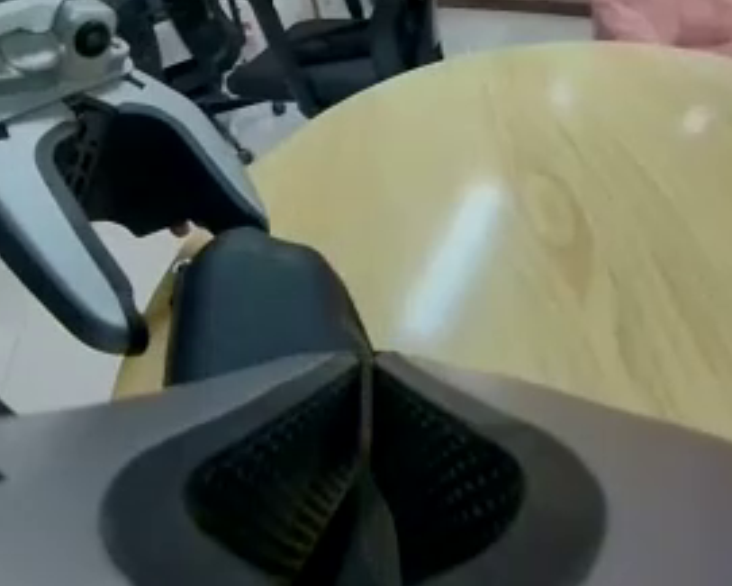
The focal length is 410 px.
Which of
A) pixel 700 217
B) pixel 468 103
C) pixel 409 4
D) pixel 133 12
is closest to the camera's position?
pixel 700 217

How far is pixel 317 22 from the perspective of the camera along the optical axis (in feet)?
3.96

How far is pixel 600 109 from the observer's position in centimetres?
25.8

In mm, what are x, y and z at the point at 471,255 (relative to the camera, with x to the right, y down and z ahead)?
(55, -18, 209)

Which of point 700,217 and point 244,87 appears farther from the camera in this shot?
point 244,87

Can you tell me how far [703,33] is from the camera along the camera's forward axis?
63.7 cm

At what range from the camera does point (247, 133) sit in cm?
170.2

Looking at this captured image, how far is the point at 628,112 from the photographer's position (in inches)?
9.89

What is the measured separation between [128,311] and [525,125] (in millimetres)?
267

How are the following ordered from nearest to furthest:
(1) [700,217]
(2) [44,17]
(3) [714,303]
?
(2) [44,17], (3) [714,303], (1) [700,217]

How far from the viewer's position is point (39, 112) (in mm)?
126

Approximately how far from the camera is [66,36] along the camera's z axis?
12.2cm

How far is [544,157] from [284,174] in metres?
0.18

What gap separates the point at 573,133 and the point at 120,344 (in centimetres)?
28.6

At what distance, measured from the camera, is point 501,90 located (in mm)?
292

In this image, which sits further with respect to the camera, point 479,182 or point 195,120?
point 479,182

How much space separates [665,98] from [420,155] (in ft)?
0.70

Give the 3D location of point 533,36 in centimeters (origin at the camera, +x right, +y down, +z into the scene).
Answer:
(101.9, -145.7, 194.7)

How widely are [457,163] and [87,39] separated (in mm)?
219

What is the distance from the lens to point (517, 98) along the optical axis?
0.28 m

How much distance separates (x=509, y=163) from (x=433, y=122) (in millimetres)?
71

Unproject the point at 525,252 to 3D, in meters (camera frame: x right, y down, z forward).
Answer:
(0.083, -0.018, 0.204)

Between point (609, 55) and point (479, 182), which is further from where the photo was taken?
point (609, 55)
